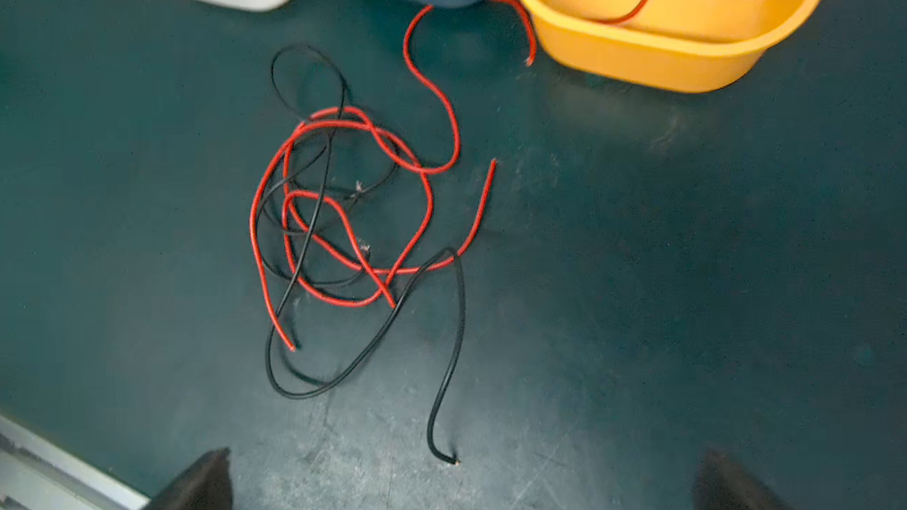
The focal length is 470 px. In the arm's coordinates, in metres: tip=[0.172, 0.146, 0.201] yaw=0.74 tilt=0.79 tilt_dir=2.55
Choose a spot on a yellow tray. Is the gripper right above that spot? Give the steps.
Yellow tray: pixel (685, 16)
Where the gripper would land: (535, 399)
Error right in the picture ≈ 0.110 m
Error up in the picture ≈ 0.222 m
Picture right, in the arm's axes = (cos(yaw), sin(yaw)) = (cos(0.74), sin(0.74)) = (0.738, 0.674)
Picture up, in the arm's axes = (-sin(yaw), cos(yaw)) = (-0.674, 0.738)
Move = error right · picture right + error up · picture up = 0.110 · (0.738, 0.674) + 0.222 · (-0.674, 0.738) = (-0.068, 0.238) m
Goal = tip + move = (0.172, 0.146) + (-0.068, 0.238) = (0.104, 0.384) m
Length of the move = √((-0.068)² + 0.238²) = 0.248 m
Lined up (within 0.02 m)? 0.248 ≥ 0.02, so no
